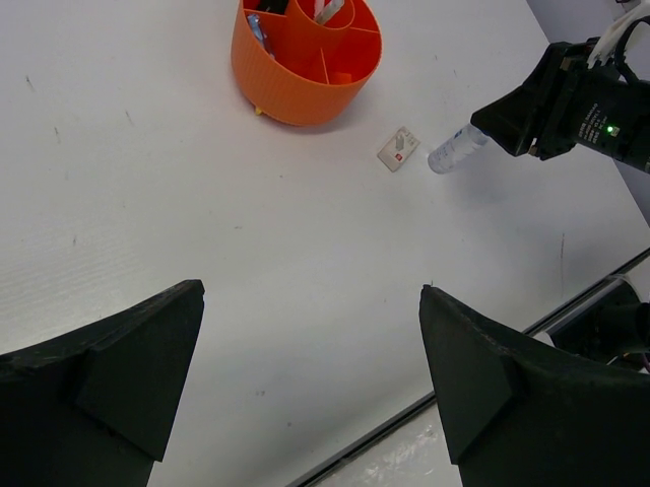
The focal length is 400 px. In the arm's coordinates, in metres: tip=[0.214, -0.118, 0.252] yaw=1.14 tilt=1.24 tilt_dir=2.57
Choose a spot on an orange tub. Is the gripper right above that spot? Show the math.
Orange tub: pixel (296, 85)
Going straight down, the gripper lands at: (217, 345)
Offset right in the image ≈ 0.037 m
Offset up in the image ≈ 0.233 m
Image right, in the arm's axes = (cos(yaw), sin(yaw)) = (cos(1.14), sin(1.14)) = (0.418, 0.909)
Image up, in the arm's axes = (-sin(yaw), cos(yaw)) = (-0.909, 0.418)
Move = offset right × image right + offset up × image up = 0.037 × (0.418, 0.909) + 0.233 × (-0.909, 0.418) = (-0.196, 0.131) m
Target = tip + move = (0.214, -0.118) + (-0.196, 0.131) = (0.018, 0.013) m
Length of the move = √((-0.196)² + 0.131²) = 0.236 m
Lined up (within 0.02 m)? 0.236 ≥ 0.02, so no
